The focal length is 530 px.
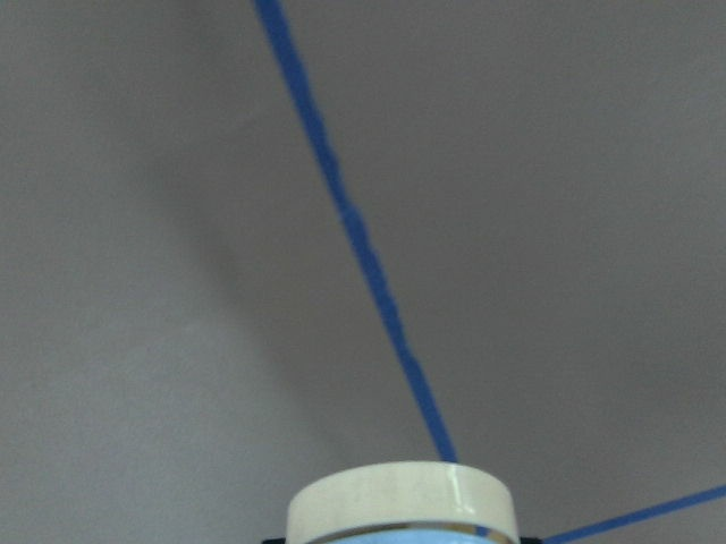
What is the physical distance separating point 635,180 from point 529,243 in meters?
0.056

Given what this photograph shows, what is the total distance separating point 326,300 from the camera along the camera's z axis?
0.892 feet

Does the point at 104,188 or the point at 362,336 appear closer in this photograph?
the point at 104,188

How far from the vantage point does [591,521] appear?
35.0cm

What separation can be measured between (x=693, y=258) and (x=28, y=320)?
13.46 inches

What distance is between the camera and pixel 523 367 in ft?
0.966

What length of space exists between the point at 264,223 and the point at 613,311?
0.613ft

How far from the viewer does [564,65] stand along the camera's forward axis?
225mm

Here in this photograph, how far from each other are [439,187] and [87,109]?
0.159 meters

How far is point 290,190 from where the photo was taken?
0.805 ft

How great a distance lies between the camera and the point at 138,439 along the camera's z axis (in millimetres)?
309

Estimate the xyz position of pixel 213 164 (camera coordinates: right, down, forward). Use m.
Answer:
(-0.068, -0.050, 0.239)

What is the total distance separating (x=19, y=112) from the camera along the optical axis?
0.225 meters

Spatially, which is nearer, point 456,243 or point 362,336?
point 456,243

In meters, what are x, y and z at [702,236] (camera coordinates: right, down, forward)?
(0.169, -0.019, 0.261)

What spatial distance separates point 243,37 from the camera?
216 mm

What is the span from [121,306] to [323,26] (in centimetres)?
16.8

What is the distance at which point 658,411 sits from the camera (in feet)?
1.023

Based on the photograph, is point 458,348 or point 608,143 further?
point 458,348

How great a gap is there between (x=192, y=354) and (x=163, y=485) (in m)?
0.103

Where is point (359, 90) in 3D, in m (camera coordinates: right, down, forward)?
(-0.002, -0.080, 0.227)

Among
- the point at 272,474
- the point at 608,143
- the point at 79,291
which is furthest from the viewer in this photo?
the point at 272,474

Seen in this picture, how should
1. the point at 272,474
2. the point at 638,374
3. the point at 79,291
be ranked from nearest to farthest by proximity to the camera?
the point at 79,291 < the point at 638,374 < the point at 272,474
